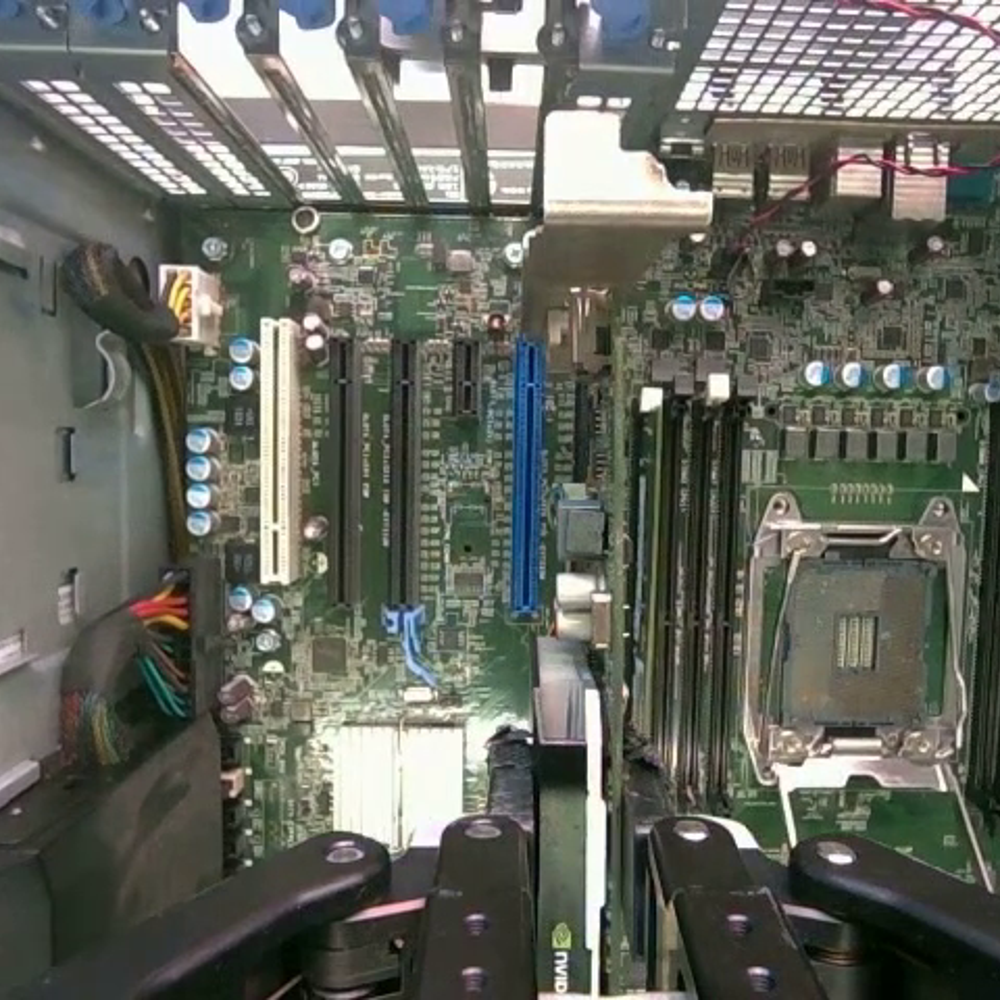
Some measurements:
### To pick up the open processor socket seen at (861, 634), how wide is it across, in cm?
7.5 cm

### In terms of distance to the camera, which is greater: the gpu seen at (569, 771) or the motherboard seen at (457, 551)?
The motherboard

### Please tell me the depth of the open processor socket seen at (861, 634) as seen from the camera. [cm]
28.4 cm

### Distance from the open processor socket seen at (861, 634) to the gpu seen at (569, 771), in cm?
18.8 cm

